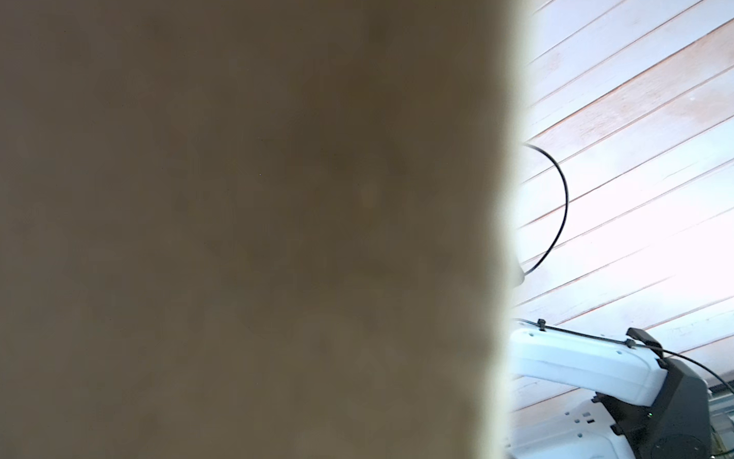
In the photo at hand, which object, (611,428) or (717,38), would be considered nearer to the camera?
(611,428)

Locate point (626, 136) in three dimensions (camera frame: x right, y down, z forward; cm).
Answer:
(47.5, -15.9, 72.1)

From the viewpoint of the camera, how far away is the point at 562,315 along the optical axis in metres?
0.786

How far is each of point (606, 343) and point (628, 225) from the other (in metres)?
0.393

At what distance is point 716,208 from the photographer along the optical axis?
2.400 ft

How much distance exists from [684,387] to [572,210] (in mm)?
399

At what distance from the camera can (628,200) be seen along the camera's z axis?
739mm

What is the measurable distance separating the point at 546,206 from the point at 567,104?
181 millimetres

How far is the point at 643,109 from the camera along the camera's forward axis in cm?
71.1

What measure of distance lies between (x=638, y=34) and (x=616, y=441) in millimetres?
637

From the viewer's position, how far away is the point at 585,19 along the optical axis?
0.693 m

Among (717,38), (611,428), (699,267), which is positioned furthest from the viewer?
(699,267)

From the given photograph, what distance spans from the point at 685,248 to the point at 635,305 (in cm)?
13.0

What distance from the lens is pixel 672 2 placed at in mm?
682

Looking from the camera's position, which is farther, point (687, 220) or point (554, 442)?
point (687, 220)

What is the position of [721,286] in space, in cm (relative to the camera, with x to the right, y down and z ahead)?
(67.4, 10.5, 75.4)

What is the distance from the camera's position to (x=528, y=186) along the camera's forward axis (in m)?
0.744

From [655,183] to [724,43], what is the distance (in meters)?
0.229

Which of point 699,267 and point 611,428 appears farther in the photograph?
point 699,267

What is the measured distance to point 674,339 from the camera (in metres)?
0.777

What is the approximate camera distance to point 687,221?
2.423ft

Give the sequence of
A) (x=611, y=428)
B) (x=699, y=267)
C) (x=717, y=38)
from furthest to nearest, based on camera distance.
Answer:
(x=699, y=267), (x=717, y=38), (x=611, y=428)

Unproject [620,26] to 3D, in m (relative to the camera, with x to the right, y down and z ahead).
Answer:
(0.441, -0.333, 0.691)
